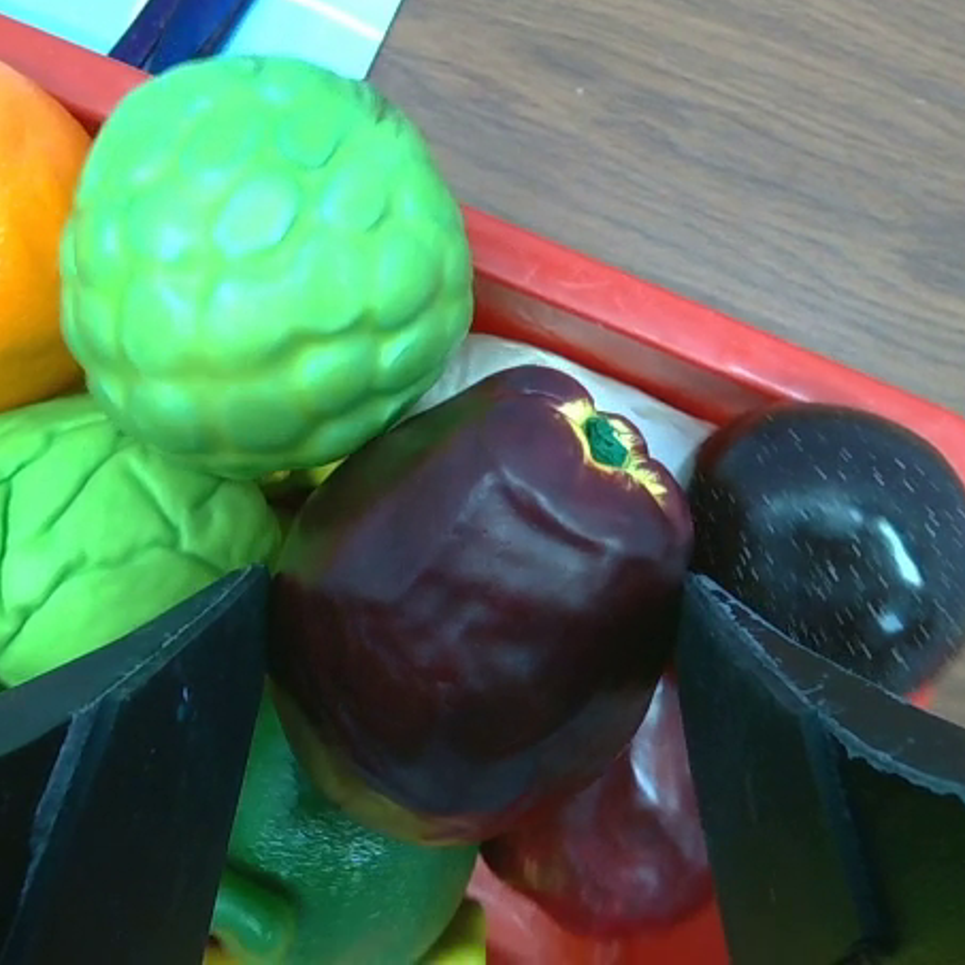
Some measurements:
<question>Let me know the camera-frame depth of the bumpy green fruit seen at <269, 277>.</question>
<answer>12.4 centimeters</answer>
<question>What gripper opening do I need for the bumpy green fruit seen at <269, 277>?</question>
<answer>6.6 centimeters</answer>
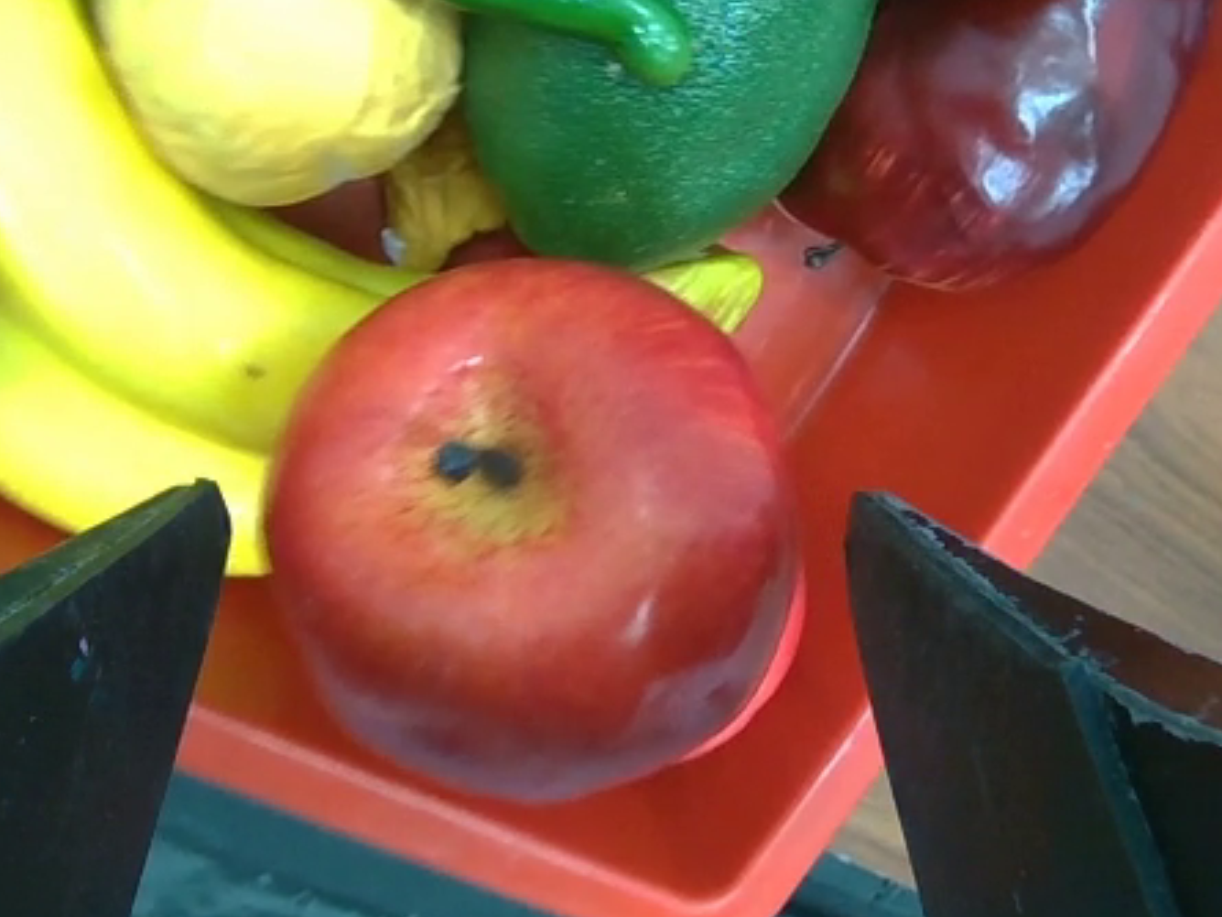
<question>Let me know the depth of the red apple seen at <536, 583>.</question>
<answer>13.4 centimeters</answer>
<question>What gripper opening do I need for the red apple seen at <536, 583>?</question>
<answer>7.1 centimeters</answer>
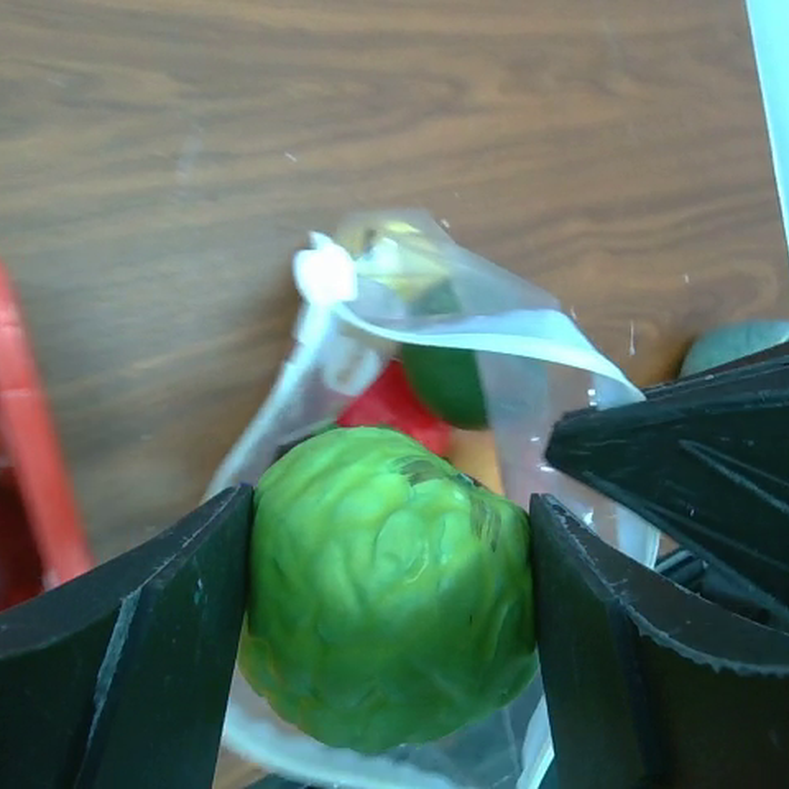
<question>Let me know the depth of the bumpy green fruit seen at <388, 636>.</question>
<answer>12.0 centimeters</answer>
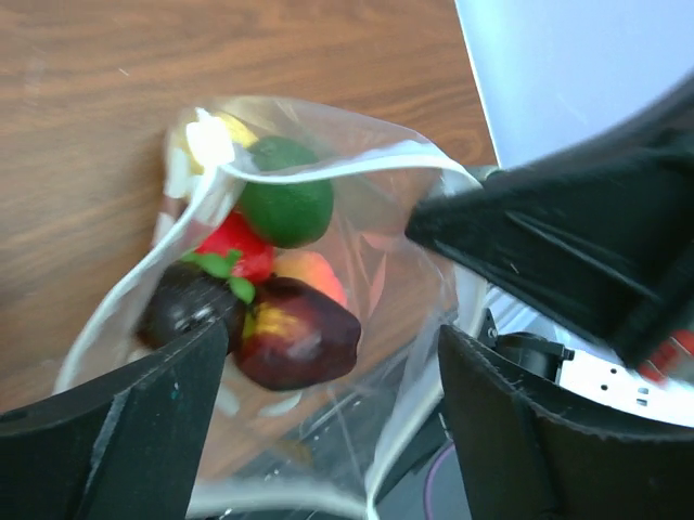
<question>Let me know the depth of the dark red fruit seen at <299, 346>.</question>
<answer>25.1 centimeters</answer>
